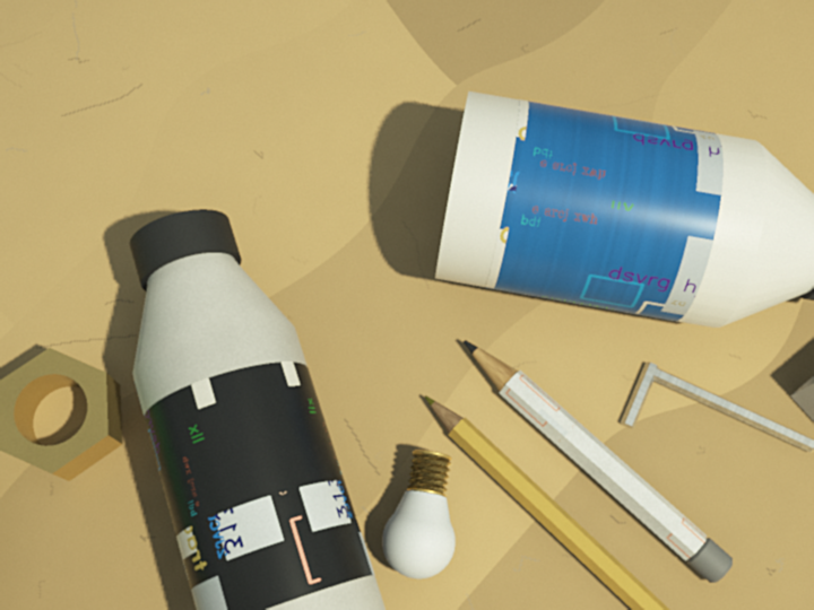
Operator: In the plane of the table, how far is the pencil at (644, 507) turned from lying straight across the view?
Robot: ~43 degrees.
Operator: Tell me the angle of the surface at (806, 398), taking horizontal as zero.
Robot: ~90 degrees.
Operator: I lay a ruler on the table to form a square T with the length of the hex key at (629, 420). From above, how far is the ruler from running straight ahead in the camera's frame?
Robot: ~26 degrees.
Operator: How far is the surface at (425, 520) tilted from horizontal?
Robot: ~29 degrees.
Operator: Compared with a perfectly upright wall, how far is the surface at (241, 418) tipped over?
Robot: ~81 degrees.
